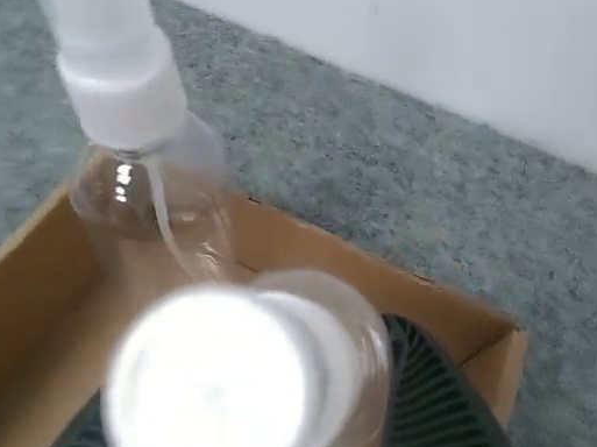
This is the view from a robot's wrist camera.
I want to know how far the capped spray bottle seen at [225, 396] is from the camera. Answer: That's 66 mm.
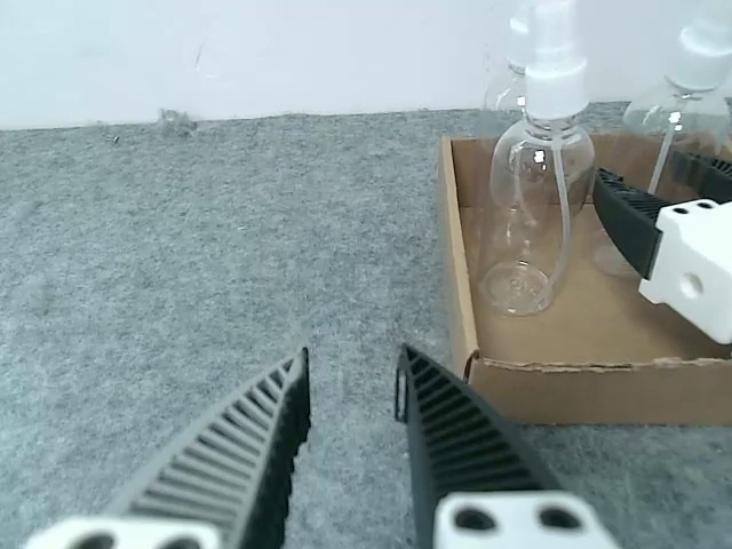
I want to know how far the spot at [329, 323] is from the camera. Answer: That's 284 mm.
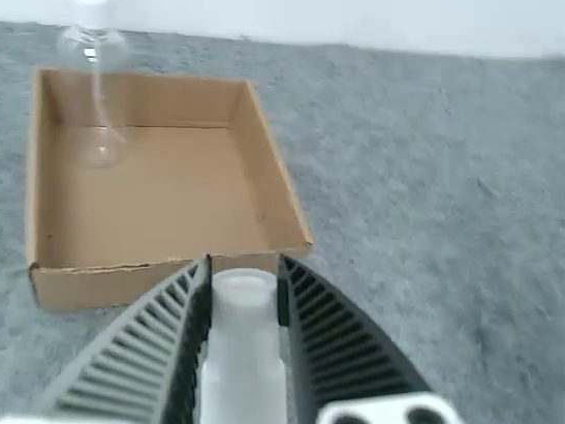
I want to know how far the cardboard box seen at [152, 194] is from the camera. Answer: That's 350 mm.
